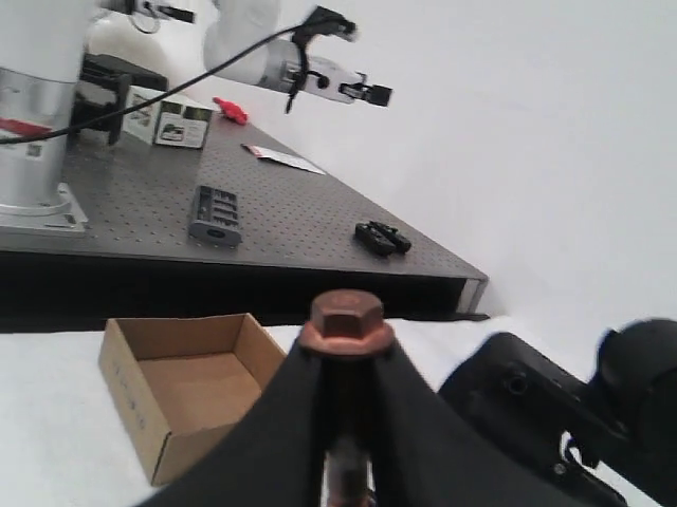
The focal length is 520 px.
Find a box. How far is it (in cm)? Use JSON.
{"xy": [181, 392], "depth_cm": 48.9}
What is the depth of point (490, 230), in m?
1.026
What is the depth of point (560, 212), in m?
0.915
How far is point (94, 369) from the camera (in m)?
0.483
